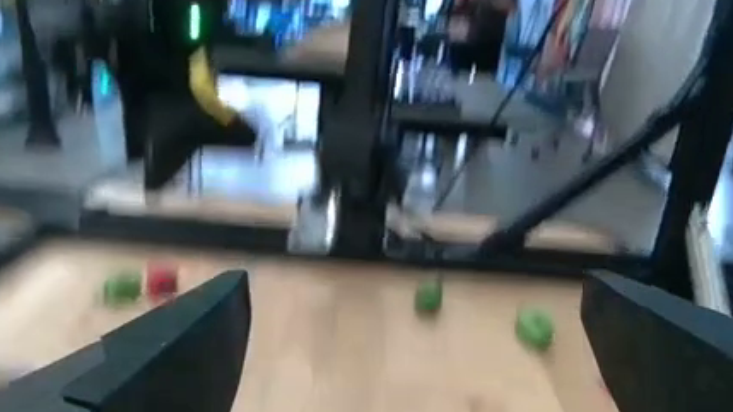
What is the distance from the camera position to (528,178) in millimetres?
3555

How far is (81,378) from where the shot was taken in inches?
2.59

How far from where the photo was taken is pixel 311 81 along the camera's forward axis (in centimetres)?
115.3

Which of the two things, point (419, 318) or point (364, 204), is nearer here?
point (419, 318)

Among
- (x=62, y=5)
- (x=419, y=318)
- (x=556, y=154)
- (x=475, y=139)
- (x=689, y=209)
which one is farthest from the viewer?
(x=556, y=154)

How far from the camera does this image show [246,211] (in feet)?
2.402

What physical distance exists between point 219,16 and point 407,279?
14.37 inches

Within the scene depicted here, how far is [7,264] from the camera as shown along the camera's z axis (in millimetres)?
568

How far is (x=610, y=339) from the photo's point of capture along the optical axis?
0.314ft

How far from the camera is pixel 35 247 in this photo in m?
0.613

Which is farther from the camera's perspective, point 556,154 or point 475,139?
point 556,154

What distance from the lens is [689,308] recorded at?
0.275 ft

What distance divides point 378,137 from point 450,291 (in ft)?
0.602

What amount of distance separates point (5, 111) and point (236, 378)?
183.55 inches

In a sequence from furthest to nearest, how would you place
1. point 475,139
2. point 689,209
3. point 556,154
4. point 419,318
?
point 556,154, point 475,139, point 689,209, point 419,318

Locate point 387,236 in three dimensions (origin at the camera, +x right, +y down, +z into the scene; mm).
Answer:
(25, 37, 663)

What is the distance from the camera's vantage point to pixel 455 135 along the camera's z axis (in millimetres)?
1153

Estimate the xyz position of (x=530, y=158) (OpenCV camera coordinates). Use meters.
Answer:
(1.178, -0.342, 3.974)

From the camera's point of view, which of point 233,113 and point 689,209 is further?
point 689,209

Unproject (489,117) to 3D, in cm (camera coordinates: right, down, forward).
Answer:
(25.5, -18.4, 114.7)

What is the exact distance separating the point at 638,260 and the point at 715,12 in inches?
11.13

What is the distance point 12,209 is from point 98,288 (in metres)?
2.582

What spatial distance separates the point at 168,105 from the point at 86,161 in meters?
3.544
